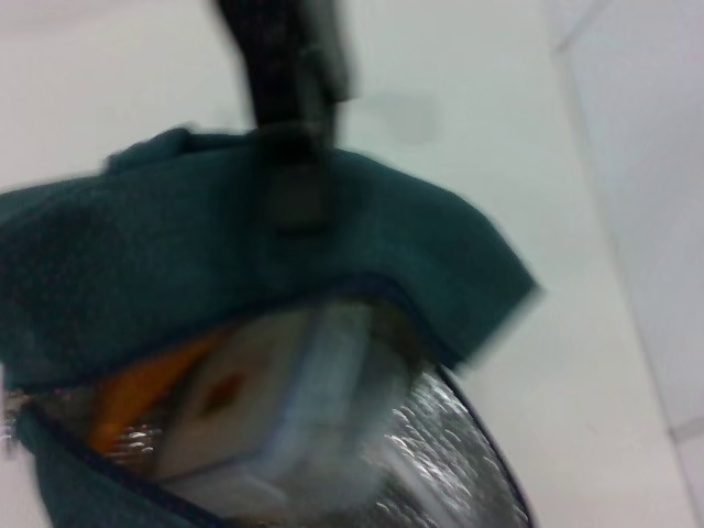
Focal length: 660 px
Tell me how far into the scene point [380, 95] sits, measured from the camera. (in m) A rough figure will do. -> 0.53m
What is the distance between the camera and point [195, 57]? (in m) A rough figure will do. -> 0.48m
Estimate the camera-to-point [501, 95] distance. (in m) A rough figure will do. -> 0.59m
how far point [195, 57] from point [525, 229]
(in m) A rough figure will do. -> 0.28m
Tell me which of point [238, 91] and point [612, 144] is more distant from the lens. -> point [612, 144]
